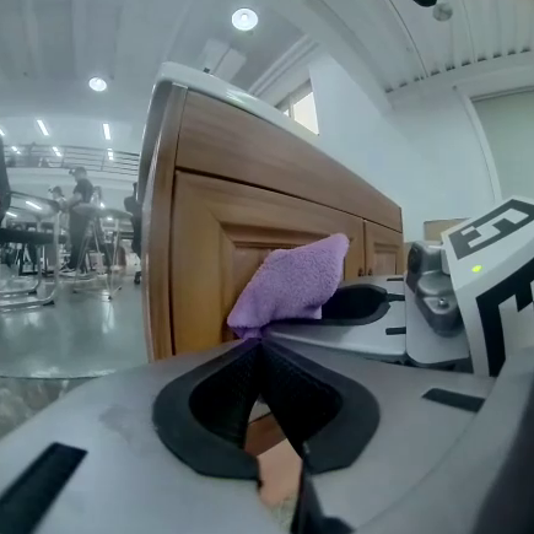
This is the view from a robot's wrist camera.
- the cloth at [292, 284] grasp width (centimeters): 4.9
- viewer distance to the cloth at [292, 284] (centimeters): 11.9
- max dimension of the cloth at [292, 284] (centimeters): 7.7
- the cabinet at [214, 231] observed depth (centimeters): 13.0
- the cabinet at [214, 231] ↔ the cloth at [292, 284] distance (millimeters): 65
